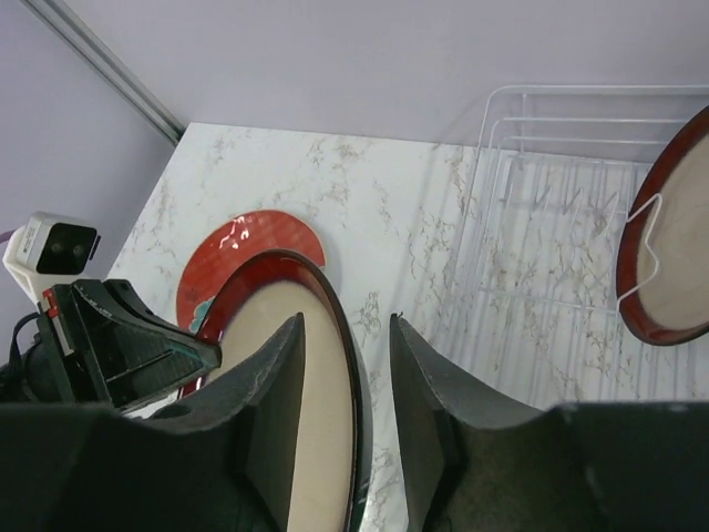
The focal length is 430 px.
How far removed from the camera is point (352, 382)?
0.559ft

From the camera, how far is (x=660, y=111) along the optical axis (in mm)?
412

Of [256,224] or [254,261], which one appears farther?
[256,224]

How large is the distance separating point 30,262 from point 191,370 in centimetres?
13.7

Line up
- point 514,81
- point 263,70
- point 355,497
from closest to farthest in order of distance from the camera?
point 355,497
point 514,81
point 263,70

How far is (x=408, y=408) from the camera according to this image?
0.341 ft

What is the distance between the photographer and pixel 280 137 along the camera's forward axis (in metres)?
0.671

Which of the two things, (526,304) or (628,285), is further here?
(526,304)

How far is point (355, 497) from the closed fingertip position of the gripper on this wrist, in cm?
6.4

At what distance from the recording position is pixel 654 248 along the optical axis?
39.6cm

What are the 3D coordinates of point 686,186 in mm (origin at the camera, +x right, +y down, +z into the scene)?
(296, -71, 379)

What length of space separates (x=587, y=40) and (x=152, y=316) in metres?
0.432

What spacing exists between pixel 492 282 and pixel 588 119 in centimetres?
19.7

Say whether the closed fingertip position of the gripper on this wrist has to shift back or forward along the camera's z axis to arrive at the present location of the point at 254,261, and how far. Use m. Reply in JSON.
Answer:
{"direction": "forward", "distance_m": 0.114}

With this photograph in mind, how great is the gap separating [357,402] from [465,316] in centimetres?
33.2

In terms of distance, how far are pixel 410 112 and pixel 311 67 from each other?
133 millimetres

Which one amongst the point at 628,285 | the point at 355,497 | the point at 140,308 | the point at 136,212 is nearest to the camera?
the point at 355,497

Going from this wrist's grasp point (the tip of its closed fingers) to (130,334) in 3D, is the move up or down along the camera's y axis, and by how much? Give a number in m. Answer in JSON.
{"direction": "down", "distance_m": 0.026}

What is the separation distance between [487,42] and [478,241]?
208mm

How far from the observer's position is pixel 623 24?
0.354 m

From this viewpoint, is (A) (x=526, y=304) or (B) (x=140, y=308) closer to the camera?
(B) (x=140, y=308)

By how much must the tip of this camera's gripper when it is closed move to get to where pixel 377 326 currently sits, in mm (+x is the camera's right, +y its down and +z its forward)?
(31, 48, 353)

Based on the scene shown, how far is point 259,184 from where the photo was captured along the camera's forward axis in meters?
0.647

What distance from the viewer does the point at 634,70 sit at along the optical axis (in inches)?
15.28

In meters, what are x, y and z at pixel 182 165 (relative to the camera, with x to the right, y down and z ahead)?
(-0.283, -0.169, 0.718)

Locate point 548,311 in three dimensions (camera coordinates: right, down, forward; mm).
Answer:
(205, 47, 450)

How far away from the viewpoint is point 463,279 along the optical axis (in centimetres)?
49.3
